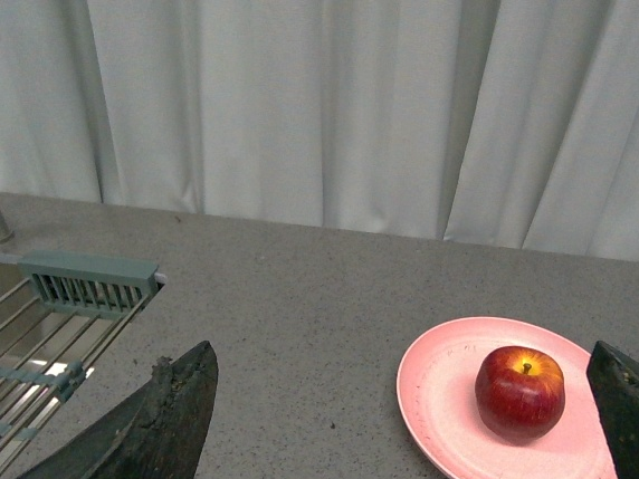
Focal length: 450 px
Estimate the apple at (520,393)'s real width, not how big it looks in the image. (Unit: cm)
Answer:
7.2 centimetres
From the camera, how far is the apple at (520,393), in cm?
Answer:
36.7 centimetres
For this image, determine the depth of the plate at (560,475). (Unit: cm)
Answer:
38.0 centimetres
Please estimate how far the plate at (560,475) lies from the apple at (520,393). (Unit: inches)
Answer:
3.4 inches
